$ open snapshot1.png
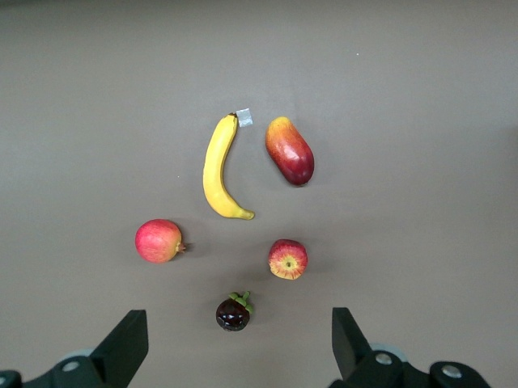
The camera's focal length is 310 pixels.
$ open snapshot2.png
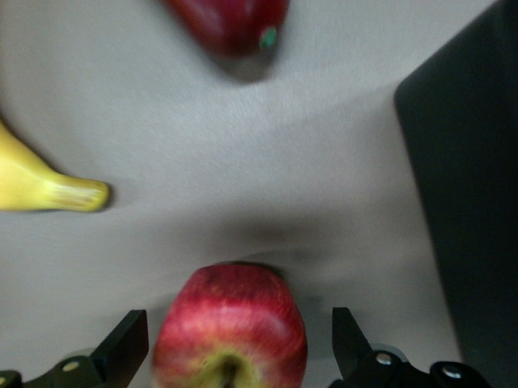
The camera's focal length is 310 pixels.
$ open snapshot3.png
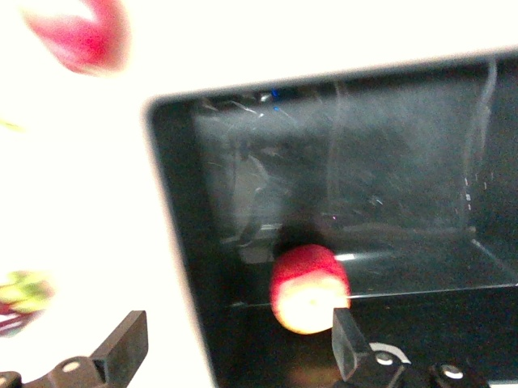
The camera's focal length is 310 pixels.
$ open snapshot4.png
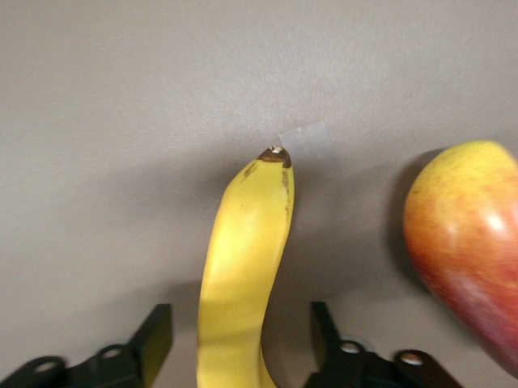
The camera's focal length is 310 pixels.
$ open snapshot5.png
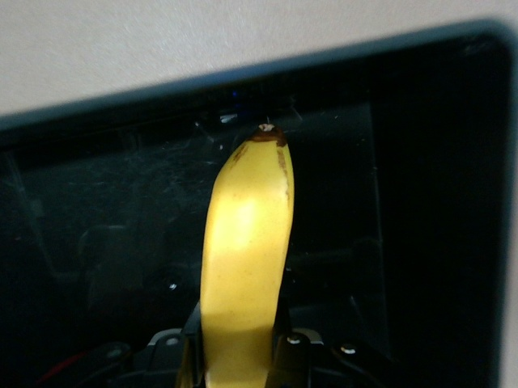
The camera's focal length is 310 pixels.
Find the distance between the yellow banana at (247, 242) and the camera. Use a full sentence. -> From the viewpoint of this photo, the yellow banana at (247, 242) is 11.8cm away.
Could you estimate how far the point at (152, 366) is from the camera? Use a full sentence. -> The camera sees the point at (152, 366) at a depth of 9.8cm.
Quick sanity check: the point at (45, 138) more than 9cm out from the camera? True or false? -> True
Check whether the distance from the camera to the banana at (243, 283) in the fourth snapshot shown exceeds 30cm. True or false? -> False
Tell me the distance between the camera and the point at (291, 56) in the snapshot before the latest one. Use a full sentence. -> The z-distance from the camera to the point at (291, 56) in the snapshot before the latest one is 15.3cm.
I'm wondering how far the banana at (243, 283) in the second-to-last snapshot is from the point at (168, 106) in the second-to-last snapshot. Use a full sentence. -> The banana at (243, 283) in the second-to-last snapshot lies at a distance from the point at (168, 106) in the second-to-last snapshot of about 9.5cm.
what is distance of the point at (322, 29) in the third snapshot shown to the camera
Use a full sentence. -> Judging by eye, the point at (322, 29) in the third snapshot shown is 24.5cm from the camera.
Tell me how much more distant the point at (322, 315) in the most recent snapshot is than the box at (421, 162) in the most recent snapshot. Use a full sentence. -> Seen from the camera, the point at (322, 315) in the most recent snapshot lies further off than the box at (421, 162) in the most recent snapshot by about 8.5cm.
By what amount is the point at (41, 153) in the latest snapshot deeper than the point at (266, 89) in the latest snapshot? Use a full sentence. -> Behind the point at (266, 89) in the latest snapshot, at a greater camera distance, sits the point at (41, 153) in the latest snapshot, by 5.3cm.
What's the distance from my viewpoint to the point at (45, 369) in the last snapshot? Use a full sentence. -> The point at (45, 369) in the last snapshot appears at a camera distance of 24.1cm.
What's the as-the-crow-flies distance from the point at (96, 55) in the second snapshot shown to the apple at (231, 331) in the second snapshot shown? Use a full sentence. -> The vector from the point at (96, 55) in the second snapshot shown to the apple at (231, 331) in the second snapshot shown has a length of 15.3cm.
